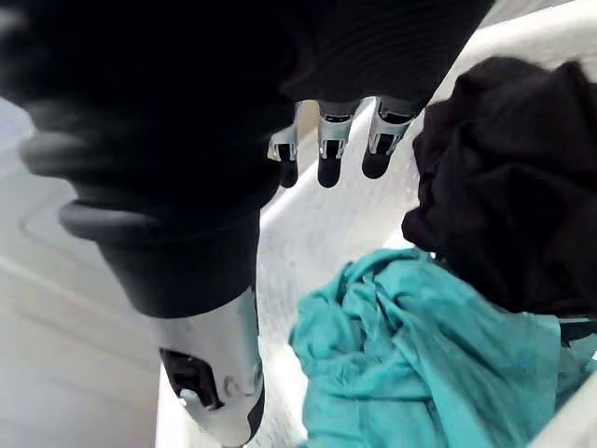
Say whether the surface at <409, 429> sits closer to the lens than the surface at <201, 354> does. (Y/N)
N.
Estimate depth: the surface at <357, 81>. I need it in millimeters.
Approx. 67 mm.
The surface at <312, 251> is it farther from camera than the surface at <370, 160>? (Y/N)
Y.
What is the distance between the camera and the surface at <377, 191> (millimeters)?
Approx. 297 mm.
